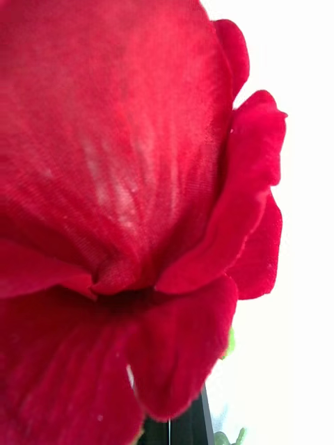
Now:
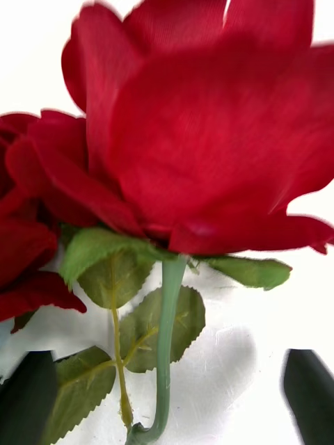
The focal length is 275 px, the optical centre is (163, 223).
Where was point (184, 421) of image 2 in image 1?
out of view
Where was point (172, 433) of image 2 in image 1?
out of view
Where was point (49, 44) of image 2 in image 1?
out of view
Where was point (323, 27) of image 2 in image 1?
out of view
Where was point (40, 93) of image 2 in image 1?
out of view
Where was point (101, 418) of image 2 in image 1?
out of view
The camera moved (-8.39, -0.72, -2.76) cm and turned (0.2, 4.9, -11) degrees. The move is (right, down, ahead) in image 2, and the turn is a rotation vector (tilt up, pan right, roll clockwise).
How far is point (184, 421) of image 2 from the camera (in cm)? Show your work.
Match in image 1: out of view, so can't triangulate
Depth ≈ 13.2 cm
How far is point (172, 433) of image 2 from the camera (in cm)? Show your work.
Match in image 1: out of view, so can't triangulate
Depth ≈ 13.3 cm
